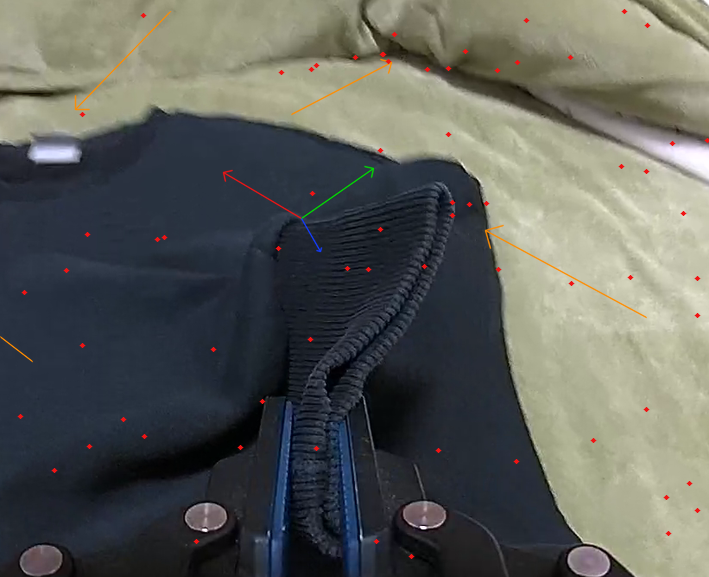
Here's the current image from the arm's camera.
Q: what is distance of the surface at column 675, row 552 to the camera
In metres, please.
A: Approx. 0.177 meters
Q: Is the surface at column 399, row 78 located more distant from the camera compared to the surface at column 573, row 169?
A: Yep
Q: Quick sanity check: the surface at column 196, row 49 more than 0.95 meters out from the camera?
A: Nope
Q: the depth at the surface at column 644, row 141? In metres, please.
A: Approx. 0.385 meters
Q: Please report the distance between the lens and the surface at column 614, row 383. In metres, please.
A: Approx. 0.236 meters
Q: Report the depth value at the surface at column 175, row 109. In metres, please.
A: Approx. 0.375 meters
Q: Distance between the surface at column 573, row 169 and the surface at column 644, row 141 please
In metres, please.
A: Approx. 0.097 meters
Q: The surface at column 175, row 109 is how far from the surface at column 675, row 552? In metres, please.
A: Approx. 0.420 meters
